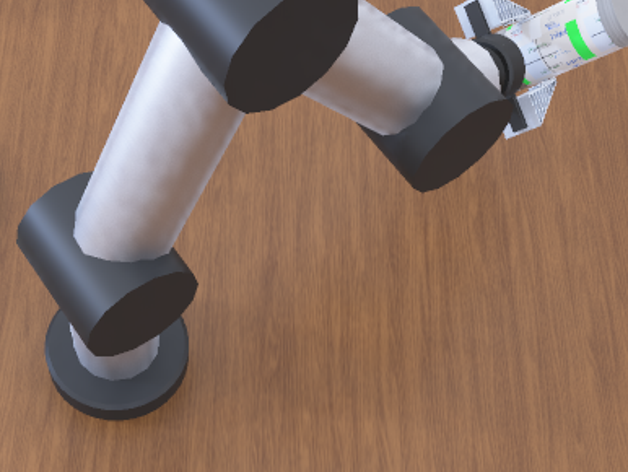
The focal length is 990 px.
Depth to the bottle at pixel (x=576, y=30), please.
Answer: 96.9 cm.
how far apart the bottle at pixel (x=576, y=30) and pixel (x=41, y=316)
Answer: 59.0 cm.
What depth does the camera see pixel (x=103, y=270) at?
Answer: 75.0 cm.
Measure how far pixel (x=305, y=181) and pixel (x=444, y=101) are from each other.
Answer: 34.1 cm.
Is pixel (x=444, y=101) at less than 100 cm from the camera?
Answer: Yes.
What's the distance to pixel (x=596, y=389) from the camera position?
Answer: 101.0 cm.
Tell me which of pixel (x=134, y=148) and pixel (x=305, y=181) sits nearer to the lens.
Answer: Pixel (x=134, y=148).
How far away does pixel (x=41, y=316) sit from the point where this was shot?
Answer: 97.6 cm.
